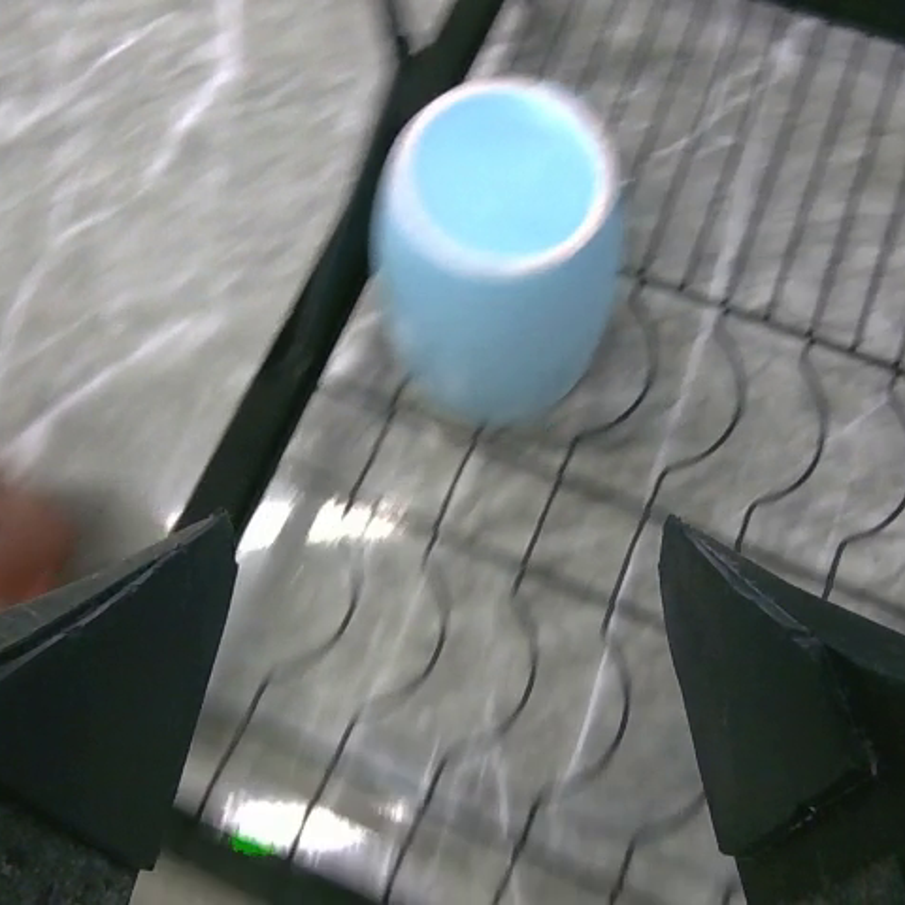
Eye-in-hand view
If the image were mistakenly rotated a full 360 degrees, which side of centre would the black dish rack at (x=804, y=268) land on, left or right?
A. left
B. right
B
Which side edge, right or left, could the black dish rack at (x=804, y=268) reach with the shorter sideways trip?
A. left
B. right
B
